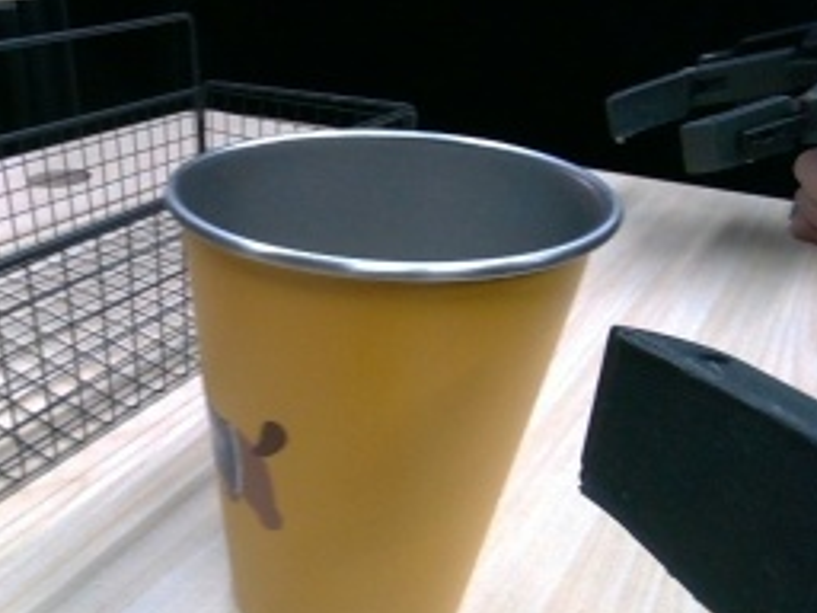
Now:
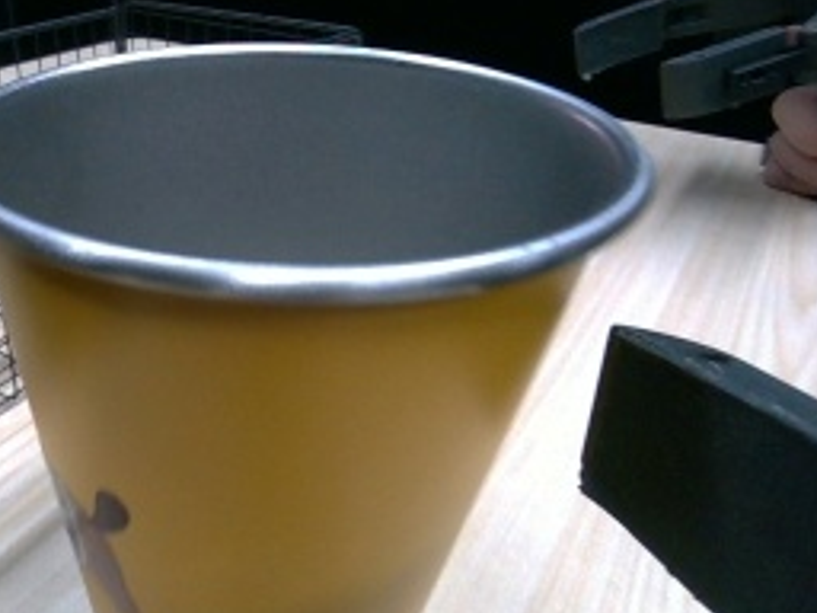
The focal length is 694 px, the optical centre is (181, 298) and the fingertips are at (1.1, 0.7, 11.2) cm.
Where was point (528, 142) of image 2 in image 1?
[538, 192]
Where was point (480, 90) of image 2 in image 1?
[505, 159]
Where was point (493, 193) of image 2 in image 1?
[520, 230]
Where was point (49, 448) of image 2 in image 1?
[220, 398]
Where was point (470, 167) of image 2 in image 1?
[502, 213]
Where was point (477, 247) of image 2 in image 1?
[506, 253]
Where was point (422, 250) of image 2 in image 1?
[471, 255]
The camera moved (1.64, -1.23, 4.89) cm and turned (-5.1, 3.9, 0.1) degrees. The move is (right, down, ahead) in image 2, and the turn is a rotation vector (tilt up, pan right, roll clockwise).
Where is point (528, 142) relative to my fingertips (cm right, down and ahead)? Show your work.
Match in image 1: (538, 192)
Lens distortion: too large to triangulate
Depth by eye: about 9.9 cm
Right of the camera = (x - centre x) * depth / focal length = (528 - 181) * 9.9 / 694 = 5.0 cm
Down from the camera = (y - centre y) * depth / focal length = (142 - 298) * 9.9 / 694 = -2.2 cm
From the fingertips = (right, down, depth) - fingertips = (5.0, -2.2, 9.9) - (1.1, 0.7, 11.2) = (3.9, -2.9, -1.3) cm
Between the fingers? no
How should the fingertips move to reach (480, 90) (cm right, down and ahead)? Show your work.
Match in image 1: (505, 159)
Lens distortion: small, but there's too little parallax to triangulate reliably
Depth by eye: about 10.7 cm
Right of the camera = (x - centre x) * depth / focal length = (480 - 181) * 10.7 / 694 = 4.6 cm
Down from the camera = (y - centre y) * depth / focal length = (90 - 298) * 10.7 / 694 = -3.2 cm
From the fingertips = (right, down, depth) - fingertips = (4.6, -3.2, 10.7) - (1.1, 0.7, 11.2) = (3.5, -3.9, -0.5) cm
Between the fingers? no
